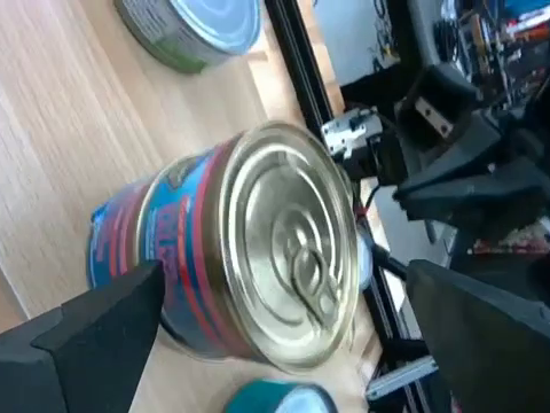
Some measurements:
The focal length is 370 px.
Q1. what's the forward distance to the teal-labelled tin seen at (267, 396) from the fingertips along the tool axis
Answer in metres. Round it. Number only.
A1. 0.05

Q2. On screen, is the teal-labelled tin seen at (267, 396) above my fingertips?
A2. no

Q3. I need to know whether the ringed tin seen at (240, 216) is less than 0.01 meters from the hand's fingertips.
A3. no

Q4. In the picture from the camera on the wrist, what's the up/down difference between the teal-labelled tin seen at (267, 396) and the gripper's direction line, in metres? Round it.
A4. 0.10 down

